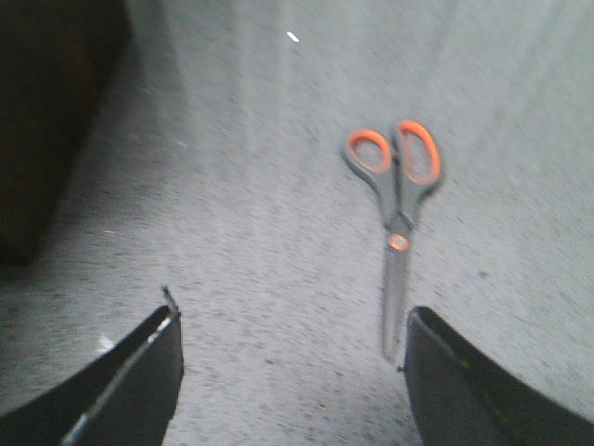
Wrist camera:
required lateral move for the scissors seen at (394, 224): Right
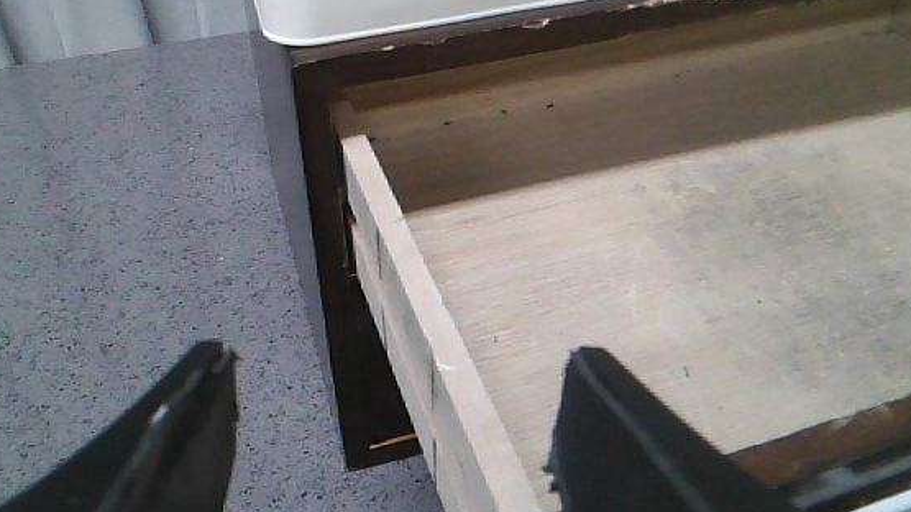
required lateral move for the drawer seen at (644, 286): Right
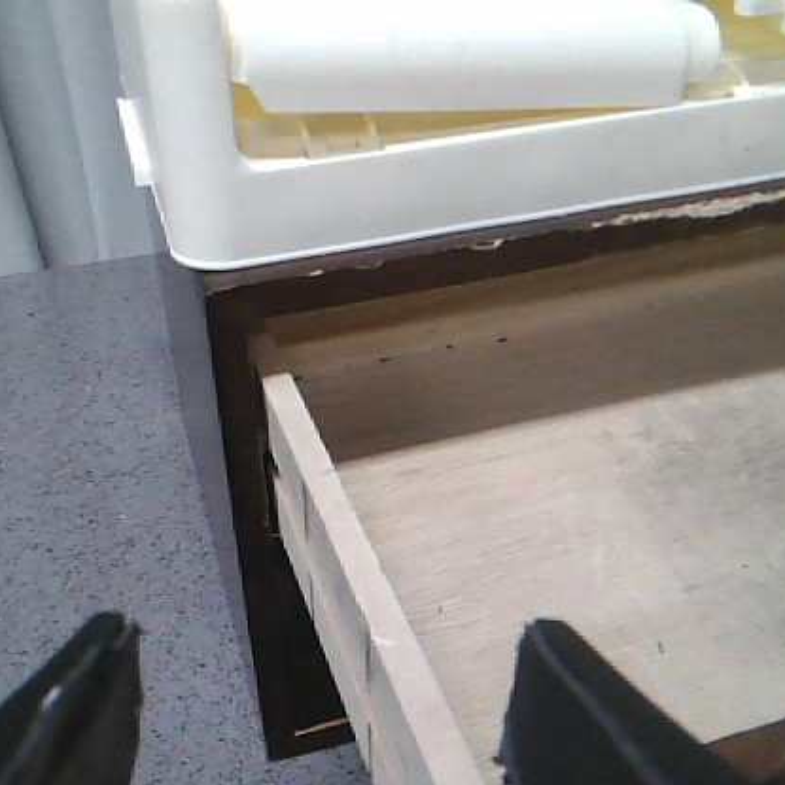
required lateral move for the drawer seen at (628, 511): Right
